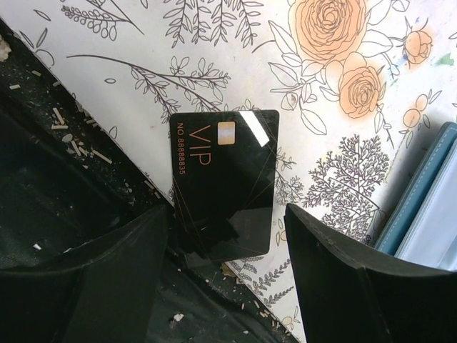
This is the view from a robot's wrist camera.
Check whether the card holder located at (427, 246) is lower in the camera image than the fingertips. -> yes
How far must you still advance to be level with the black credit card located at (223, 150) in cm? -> 1.7
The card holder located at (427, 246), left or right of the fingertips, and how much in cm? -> 13.8 right
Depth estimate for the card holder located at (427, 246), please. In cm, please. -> 19.0
